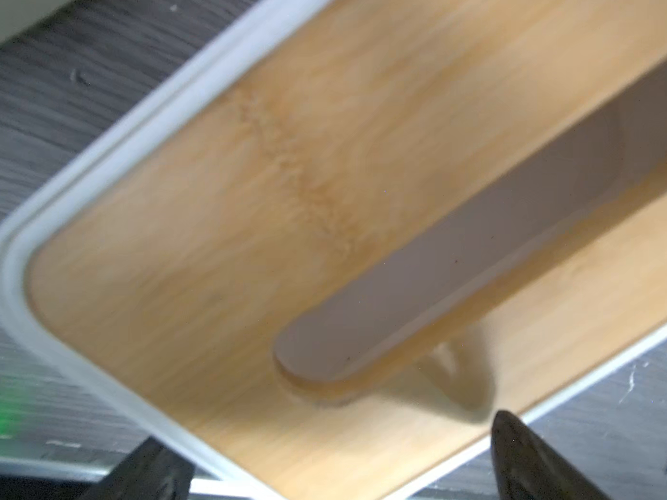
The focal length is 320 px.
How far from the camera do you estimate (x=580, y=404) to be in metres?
0.206

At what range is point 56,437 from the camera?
14.3 cm

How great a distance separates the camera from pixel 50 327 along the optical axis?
2.47 inches

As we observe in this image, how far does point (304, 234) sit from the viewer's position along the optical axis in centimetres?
6.4

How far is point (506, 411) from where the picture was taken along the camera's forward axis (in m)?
0.089

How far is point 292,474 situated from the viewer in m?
0.088

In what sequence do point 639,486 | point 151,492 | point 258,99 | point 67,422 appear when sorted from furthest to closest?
point 639,486
point 67,422
point 151,492
point 258,99

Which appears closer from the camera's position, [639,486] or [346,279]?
[346,279]

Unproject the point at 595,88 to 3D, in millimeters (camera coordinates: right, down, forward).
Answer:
(50, -29, 60)

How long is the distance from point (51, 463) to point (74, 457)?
10 mm

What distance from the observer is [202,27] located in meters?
0.095

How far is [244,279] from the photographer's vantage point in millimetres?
65

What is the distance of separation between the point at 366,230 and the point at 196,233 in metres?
0.033

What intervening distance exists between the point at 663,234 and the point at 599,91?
0.039 m

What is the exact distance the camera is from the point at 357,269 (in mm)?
68

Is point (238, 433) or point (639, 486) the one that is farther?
point (639, 486)

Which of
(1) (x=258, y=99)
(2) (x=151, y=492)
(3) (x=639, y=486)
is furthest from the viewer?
(3) (x=639, y=486)

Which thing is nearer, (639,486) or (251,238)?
(251,238)

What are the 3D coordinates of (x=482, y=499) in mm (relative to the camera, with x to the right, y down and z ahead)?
(106, 167, 229)

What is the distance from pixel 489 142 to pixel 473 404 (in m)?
0.066

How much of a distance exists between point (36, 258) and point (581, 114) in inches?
4.13

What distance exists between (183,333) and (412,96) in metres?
0.063

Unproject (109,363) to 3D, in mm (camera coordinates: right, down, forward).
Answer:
(-47, 22, 67)
